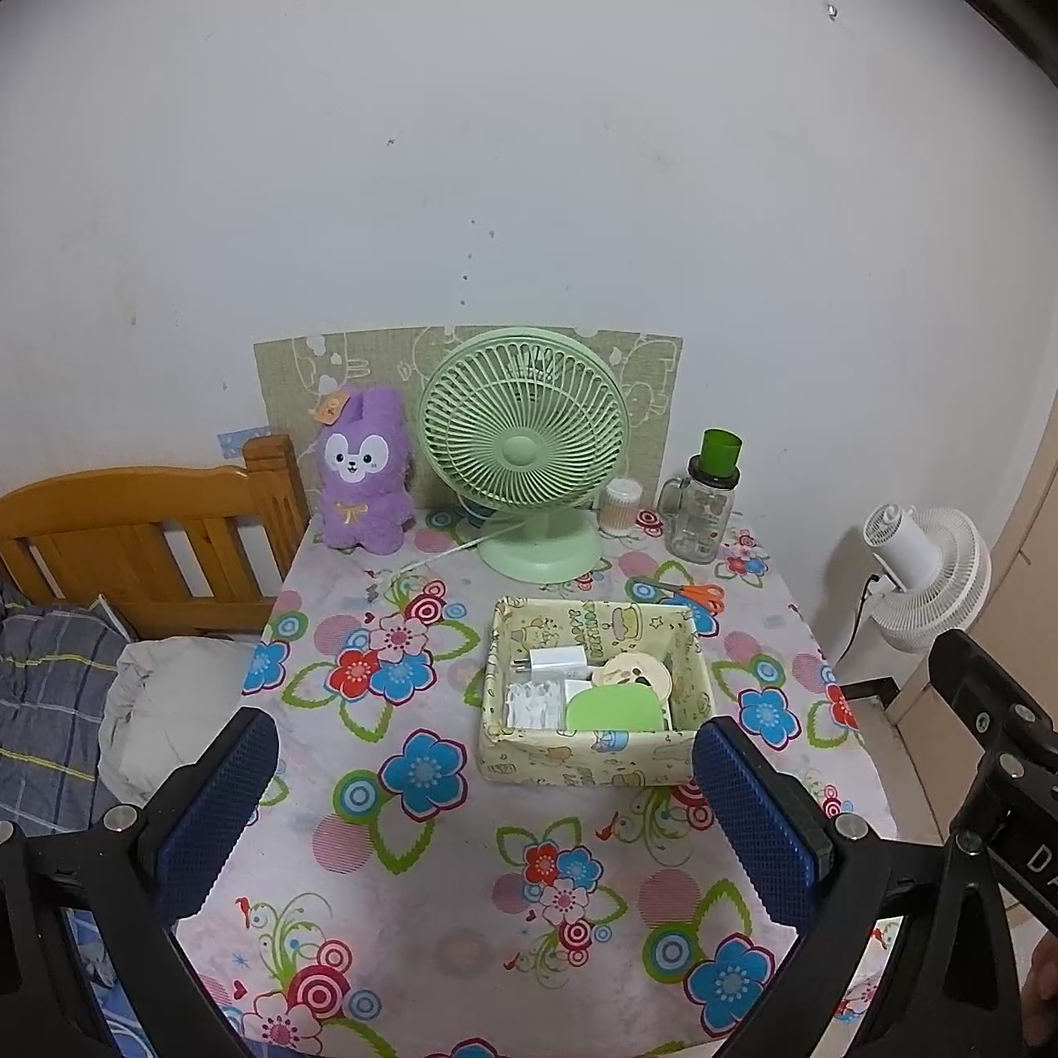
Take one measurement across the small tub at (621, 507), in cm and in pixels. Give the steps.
Real size: about 8.2 cm
Opposite edges: (611, 533), (624, 479)
Apparent size = sqrt((624 - 611)^2 + (533 - 479)^2) = 56 px
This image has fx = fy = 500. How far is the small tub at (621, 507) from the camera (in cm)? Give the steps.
Depth = focal length * real size / apparent size = 500 * 8.2 / 56 = 73.2 cm
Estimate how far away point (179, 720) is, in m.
0.535
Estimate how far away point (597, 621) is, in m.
0.490
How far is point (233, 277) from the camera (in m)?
0.530
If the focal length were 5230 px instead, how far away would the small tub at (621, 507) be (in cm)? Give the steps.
Depth = focal length * real size / apparent size = 5230 * 8.2 / 56 = 765.8 cm
